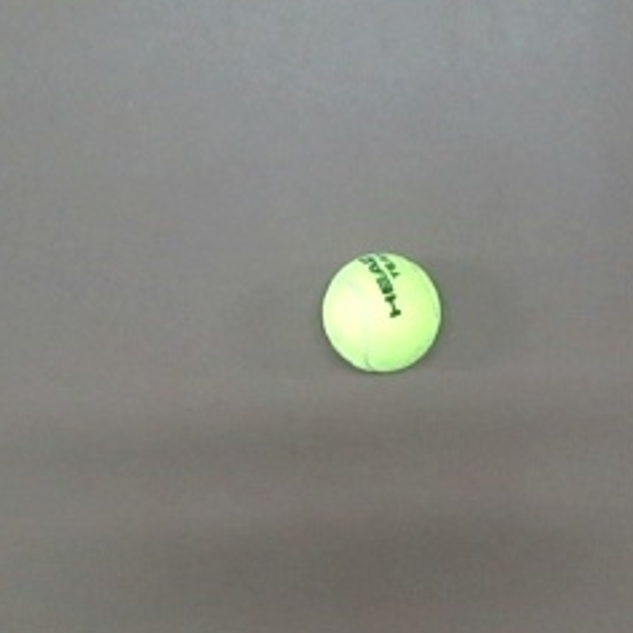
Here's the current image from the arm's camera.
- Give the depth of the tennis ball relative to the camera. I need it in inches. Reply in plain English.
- Looks like 21.9 inches.
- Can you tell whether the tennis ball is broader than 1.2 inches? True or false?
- True
